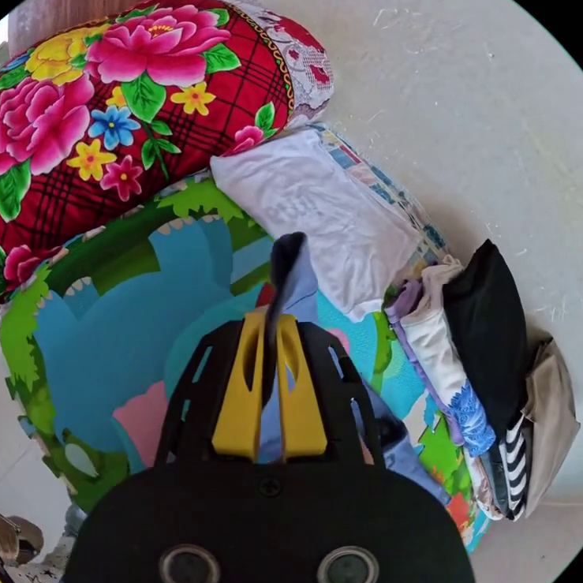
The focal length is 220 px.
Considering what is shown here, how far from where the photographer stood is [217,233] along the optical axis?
38.4 cm

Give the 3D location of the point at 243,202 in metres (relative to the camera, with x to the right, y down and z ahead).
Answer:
(-0.093, -0.179, 0.419)

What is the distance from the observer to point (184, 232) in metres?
0.363

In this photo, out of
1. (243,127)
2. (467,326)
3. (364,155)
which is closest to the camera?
(467,326)

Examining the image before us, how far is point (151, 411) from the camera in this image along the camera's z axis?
0.829 ft

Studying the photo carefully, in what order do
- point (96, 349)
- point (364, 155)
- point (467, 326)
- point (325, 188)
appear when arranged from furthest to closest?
point (364, 155) → point (325, 188) → point (467, 326) → point (96, 349)

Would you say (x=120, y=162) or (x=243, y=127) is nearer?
(x=120, y=162)

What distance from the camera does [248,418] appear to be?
2.43 inches

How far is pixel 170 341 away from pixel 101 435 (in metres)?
0.196

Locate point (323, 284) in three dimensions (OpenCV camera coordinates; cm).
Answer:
(5.8, -1.4, 40.5)

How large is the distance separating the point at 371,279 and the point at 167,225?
0.411 metres

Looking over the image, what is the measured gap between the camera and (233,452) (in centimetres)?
5.2

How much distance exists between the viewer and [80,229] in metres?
0.271

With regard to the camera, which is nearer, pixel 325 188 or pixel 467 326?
pixel 467 326

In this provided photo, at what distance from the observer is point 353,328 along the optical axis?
408mm

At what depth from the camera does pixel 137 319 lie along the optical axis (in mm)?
290

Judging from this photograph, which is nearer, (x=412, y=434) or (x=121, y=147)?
(x=121, y=147)

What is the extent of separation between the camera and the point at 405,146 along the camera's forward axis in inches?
20.24

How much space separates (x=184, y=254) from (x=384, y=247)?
42.8cm

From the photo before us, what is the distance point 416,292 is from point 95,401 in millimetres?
614

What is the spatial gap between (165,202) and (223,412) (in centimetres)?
43.2

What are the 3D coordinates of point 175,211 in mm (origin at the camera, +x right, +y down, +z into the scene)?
(-214, -155, 369)

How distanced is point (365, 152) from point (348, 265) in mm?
438
